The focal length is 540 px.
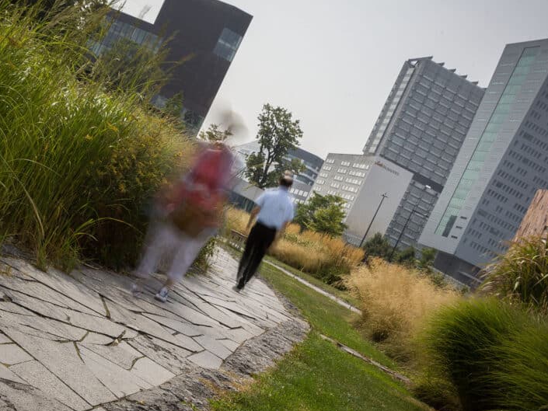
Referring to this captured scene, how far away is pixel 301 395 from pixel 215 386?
95 cm

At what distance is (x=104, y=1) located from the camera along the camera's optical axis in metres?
4.43

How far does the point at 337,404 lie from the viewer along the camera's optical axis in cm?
433

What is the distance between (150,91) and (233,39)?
206 ft

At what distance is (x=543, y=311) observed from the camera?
21.8ft

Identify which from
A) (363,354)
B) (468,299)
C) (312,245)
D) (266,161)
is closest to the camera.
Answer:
(468,299)

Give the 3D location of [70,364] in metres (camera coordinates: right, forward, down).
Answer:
(-0.99, 2.55, 0.77)

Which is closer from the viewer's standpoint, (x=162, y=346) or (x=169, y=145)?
(x=162, y=346)

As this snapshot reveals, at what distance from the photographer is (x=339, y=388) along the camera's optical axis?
16.2ft

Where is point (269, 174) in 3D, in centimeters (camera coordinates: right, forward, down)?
(-45, 4854, -281)

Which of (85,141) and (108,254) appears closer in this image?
(85,141)

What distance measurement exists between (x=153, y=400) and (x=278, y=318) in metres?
4.77

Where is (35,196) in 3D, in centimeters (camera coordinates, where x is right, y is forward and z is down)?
(-180, 397, -6)

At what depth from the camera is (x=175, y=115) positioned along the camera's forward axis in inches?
285

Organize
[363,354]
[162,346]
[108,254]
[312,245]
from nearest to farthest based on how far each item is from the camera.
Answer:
1. [162,346]
2. [108,254]
3. [363,354]
4. [312,245]

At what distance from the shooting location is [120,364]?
2.90 metres

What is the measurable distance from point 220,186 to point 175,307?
1.21 m

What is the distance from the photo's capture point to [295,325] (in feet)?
24.3

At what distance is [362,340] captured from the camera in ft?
31.1

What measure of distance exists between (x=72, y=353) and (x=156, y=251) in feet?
8.55

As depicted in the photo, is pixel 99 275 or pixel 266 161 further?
pixel 266 161

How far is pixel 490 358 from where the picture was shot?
17.0 feet

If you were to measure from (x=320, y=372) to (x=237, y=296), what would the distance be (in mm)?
2426
